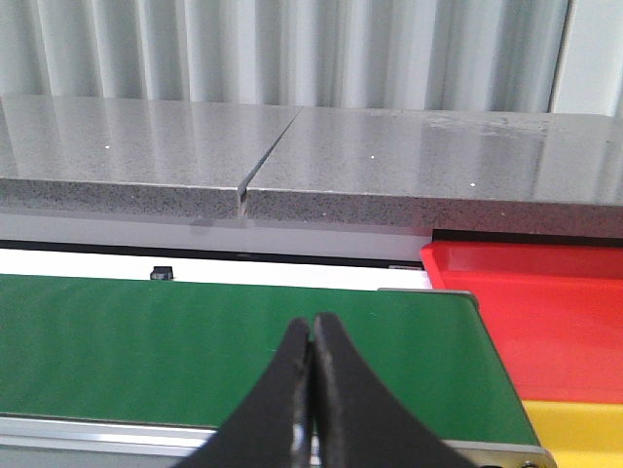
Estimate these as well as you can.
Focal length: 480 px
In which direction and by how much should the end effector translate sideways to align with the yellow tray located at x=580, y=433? right by 17.9 cm
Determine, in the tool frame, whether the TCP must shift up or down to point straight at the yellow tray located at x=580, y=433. down
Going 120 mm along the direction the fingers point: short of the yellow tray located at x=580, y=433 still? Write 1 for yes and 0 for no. 1
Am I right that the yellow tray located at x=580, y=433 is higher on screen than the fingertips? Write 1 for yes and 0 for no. 0
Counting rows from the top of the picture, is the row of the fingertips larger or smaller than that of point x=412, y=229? larger
